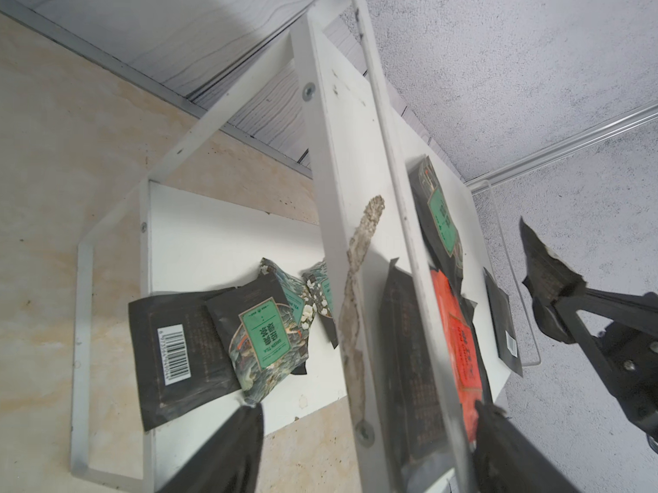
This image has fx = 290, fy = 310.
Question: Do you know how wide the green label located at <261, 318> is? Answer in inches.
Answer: about 1.2 inches

